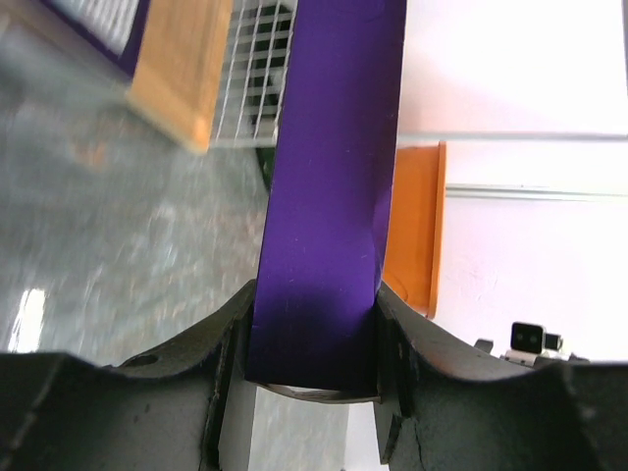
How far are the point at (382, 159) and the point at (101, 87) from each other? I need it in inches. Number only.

5.5

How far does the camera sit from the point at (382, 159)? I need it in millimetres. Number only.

125

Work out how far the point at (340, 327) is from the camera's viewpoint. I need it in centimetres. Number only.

11.4

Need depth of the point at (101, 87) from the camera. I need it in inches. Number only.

7.0

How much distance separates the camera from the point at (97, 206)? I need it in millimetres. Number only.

179

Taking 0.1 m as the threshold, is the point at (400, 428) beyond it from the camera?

no

